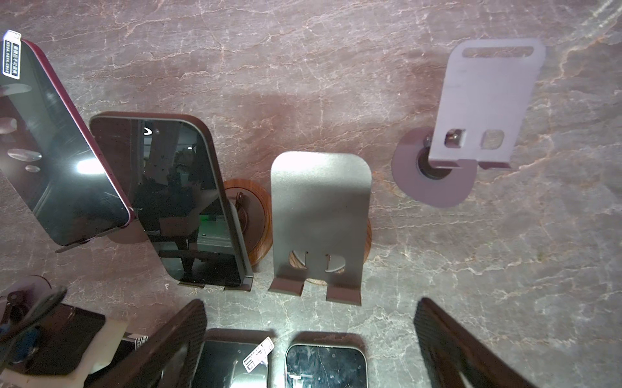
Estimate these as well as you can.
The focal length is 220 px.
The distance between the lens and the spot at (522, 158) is 23 cm.
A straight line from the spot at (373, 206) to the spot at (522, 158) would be 16 cm long.
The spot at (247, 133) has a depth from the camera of 27 cm.
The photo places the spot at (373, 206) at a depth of 23 cm.
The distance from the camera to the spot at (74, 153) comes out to 18 cm.
